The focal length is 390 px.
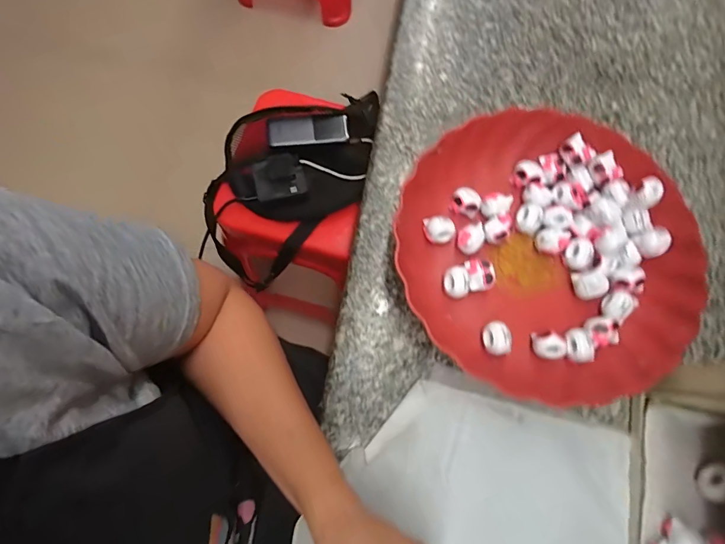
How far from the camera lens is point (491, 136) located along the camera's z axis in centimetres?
34.5

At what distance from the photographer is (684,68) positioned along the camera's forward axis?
42.0 cm

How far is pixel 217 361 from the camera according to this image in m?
0.30

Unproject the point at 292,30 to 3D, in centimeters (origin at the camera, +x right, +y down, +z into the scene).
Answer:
(-26.6, -92.2, 147.7)

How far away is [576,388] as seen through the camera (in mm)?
306

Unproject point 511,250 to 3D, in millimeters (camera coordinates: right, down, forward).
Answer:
(135, -20, 349)

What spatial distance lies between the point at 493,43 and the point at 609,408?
1.248ft

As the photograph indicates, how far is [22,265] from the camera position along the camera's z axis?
0.476 feet

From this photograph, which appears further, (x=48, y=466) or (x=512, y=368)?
(x=512, y=368)

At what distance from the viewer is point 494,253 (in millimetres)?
347

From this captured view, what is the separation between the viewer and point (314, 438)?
0.873 feet

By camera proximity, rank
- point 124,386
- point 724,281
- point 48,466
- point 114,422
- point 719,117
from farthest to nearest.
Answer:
point 719,117 > point 724,281 > point 124,386 > point 114,422 > point 48,466

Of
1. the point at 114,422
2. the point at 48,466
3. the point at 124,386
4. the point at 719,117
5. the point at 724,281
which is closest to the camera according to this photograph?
the point at 48,466

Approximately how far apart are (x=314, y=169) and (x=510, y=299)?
40.8 cm

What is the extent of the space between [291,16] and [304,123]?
42.80 inches

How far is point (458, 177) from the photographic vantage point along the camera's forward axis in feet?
1.16

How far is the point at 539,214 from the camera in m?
0.34

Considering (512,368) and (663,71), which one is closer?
(512,368)

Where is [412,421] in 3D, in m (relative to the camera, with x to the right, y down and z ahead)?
(0.040, 0.118, 0.307)

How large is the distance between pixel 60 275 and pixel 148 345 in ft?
0.29

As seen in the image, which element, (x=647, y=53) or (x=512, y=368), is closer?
(x=512, y=368)

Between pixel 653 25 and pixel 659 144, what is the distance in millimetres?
162

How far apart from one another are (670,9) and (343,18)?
1.20 meters
